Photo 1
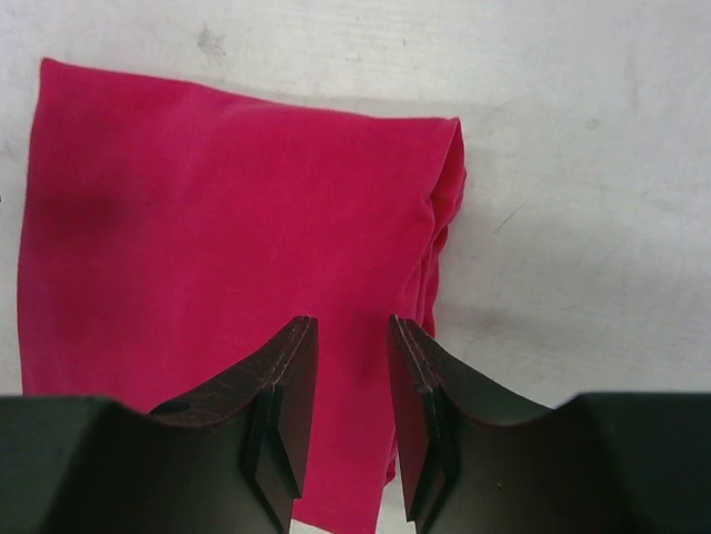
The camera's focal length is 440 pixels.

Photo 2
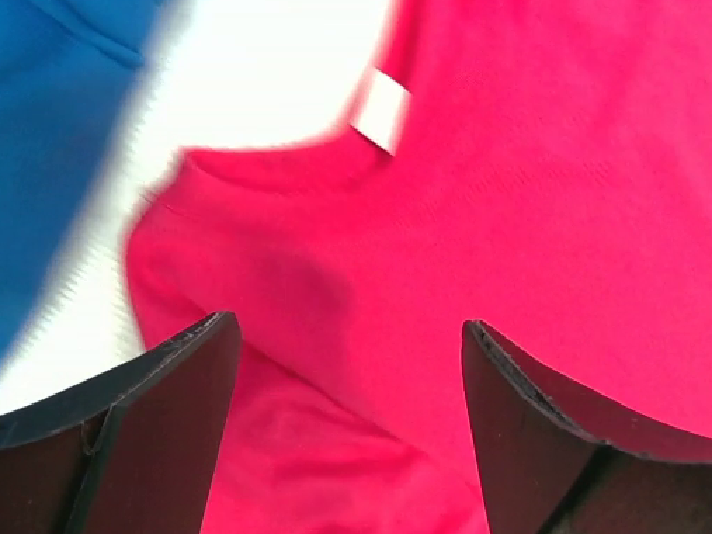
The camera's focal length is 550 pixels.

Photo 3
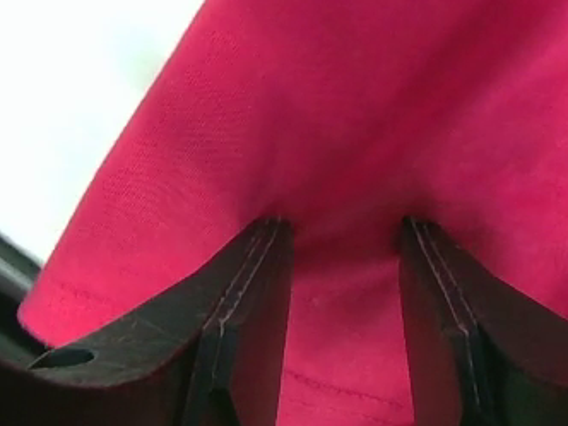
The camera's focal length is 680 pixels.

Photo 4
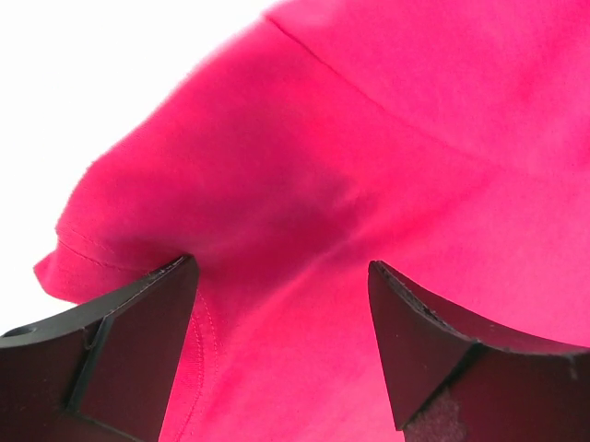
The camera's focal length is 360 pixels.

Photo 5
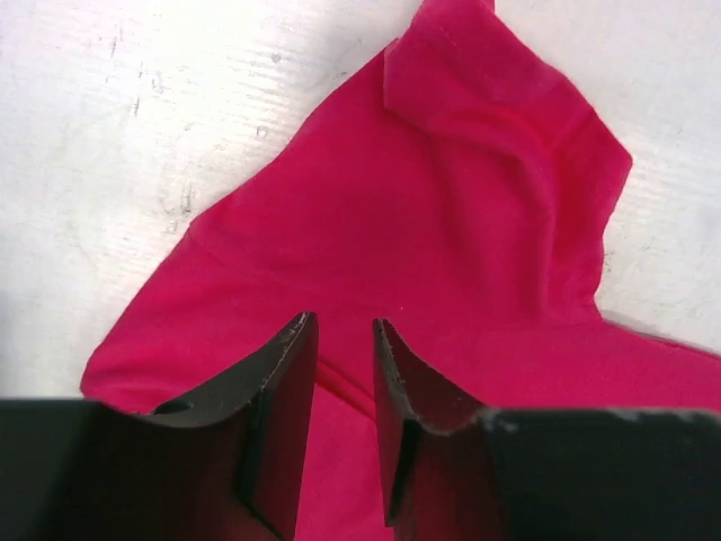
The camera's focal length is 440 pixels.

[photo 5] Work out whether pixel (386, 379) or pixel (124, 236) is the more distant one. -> pixel (124, 236)
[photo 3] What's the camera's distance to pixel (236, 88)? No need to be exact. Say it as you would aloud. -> one hundred twenty-nine millimetres
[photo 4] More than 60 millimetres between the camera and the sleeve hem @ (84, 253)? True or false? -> true
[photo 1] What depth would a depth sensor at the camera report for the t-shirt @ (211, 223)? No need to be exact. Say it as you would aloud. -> two hundred eight millimetres
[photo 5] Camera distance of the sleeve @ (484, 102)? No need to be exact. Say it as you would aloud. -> one hundred seventy-eight millimetres
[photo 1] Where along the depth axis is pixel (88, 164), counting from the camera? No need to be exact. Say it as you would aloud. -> two hundred twenty-five millimetres
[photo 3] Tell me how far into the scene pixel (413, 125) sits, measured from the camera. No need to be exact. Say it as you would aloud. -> one hundred twenty-nine millimetres
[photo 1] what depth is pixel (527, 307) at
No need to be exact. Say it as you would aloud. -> two hundred seventeen millimetres
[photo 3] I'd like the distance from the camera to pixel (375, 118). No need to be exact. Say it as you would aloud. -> one hundred thirty millimetres
